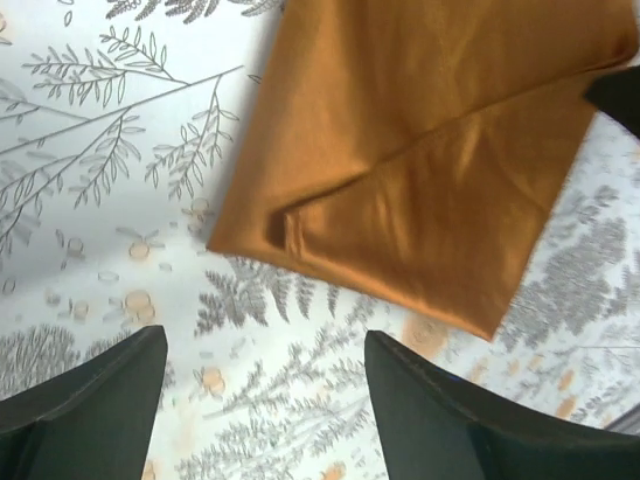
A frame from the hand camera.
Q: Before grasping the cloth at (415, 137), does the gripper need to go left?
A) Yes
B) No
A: B) No
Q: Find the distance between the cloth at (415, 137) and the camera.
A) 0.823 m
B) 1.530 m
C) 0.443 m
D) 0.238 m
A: D) 0.238 m
